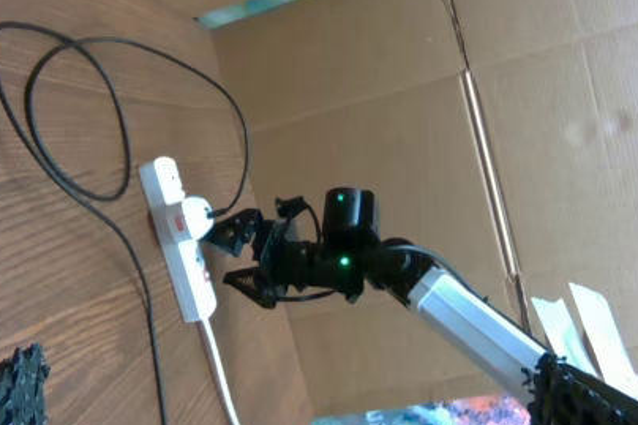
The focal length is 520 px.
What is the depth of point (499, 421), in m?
1.000
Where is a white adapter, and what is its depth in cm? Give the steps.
Location: (182, 214)
Endpoints: (163, 156), (211, 313)
Apparent size = √((211 − 163)² + (313 − 156)²) = 164 px
Real size ≈ 20.6 cm
Distance from the camera = focal length × real size / apparent size = 520 × 20.6 / 164 = 65.3 cm
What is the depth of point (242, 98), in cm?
100.9
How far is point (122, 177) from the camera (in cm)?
58.0
